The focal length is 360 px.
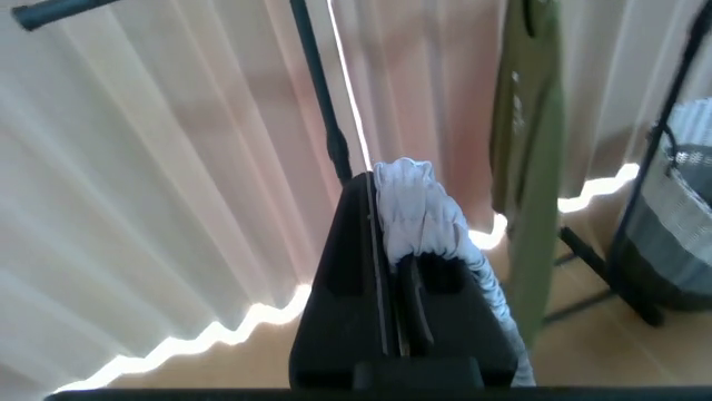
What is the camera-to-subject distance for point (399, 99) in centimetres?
83.0

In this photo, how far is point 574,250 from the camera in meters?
1.207

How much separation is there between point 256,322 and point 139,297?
0.396 metres

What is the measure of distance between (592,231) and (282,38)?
1.187 metres

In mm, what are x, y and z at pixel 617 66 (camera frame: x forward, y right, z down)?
(947, 697, -354)

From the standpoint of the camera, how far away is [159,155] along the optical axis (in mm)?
762

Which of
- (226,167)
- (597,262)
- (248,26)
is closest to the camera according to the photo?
(248,26)

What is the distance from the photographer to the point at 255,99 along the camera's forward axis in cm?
74.2

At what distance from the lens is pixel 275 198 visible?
36.42 inches

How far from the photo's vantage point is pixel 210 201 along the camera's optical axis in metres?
0.877

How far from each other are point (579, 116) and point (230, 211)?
100.4 centimetres

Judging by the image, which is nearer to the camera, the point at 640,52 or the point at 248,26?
the point at 248,26

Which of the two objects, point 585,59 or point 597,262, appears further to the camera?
point 597,262

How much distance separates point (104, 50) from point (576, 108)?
1129 millimetres

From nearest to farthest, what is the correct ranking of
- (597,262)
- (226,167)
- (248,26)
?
(248,26)
(226,167)
(597,262)

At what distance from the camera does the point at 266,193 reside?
0.908 metres

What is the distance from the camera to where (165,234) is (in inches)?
35.56

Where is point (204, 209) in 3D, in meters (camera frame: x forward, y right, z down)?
(0.888, -0.369, 0.024)

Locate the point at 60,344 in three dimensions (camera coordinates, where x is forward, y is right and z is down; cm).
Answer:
(105.4, -86.8, 42.8)

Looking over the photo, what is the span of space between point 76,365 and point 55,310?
0.300 metres

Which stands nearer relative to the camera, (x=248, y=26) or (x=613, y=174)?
(x=248, y=26)

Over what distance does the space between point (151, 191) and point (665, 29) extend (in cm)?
132.1

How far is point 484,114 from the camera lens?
0.938 meters
